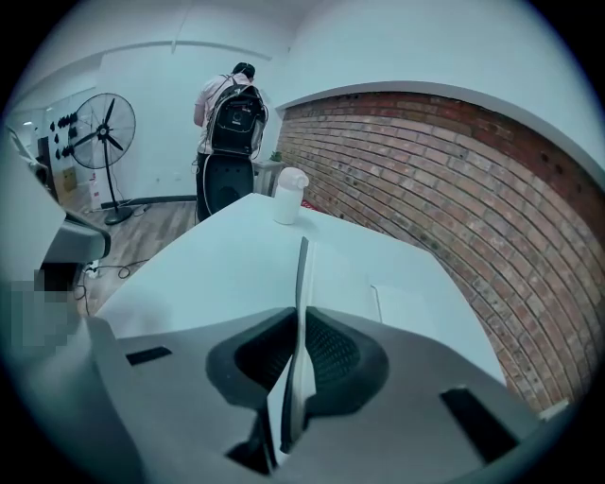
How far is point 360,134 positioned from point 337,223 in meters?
0.72

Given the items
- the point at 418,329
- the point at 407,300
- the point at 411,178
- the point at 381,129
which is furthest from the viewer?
the point at 381,129

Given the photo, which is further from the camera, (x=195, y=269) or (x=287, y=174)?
(x=287, y=174)

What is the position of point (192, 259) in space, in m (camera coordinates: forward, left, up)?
(0.200, 0.181, -0.033)

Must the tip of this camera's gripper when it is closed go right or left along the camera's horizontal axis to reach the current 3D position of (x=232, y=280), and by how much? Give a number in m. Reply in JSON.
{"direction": "left", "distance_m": 0.097}

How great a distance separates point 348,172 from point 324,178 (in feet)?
0.77

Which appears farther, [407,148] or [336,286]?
[407,148]

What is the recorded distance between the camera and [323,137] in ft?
3.35

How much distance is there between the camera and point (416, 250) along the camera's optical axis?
48.8cm

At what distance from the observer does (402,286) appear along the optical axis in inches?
10.90

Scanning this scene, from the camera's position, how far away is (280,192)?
0.33 metres

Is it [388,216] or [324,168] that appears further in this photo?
[324,168]

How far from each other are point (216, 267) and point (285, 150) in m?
1.76

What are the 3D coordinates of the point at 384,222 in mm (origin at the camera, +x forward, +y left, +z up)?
(708, -440, 91)

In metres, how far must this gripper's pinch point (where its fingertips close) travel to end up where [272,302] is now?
0.09

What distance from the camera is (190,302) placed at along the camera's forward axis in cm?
14.6

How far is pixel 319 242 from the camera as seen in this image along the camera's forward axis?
1.112 ft

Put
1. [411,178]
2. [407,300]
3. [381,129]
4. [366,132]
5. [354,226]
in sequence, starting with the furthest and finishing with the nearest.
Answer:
[366,132], [381,129], [411,178], [354,226], [407,300]

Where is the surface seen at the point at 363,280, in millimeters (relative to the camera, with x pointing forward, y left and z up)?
(265, -121, -81)

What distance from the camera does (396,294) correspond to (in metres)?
0.25

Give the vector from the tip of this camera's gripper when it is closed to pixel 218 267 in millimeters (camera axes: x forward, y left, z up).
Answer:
(99, 126, 9)

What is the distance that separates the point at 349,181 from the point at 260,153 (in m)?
1.49

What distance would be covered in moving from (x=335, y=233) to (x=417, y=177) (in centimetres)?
54.3

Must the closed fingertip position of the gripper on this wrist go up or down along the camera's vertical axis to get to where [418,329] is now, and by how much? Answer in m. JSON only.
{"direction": "down", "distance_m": 0.104}

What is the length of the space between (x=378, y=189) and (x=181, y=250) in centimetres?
86.4

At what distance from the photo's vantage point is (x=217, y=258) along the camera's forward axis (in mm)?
219

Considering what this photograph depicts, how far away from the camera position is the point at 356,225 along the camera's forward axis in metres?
0.49
